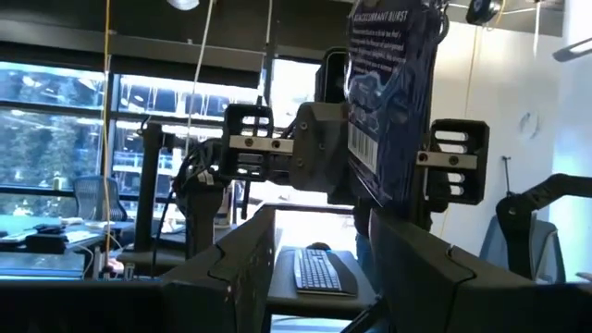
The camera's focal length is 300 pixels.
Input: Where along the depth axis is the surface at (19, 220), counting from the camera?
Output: 6.4 feet.
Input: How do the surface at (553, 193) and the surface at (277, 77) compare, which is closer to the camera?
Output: The surface at (553, 193).
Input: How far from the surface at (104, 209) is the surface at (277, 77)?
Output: 6.8 feet.
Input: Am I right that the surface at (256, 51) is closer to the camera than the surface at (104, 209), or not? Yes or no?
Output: No.
